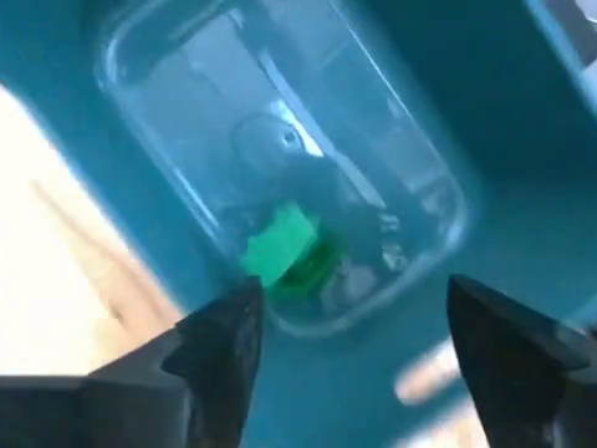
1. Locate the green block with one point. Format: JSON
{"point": [286, 253]}
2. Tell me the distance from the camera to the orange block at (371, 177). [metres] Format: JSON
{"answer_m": null}
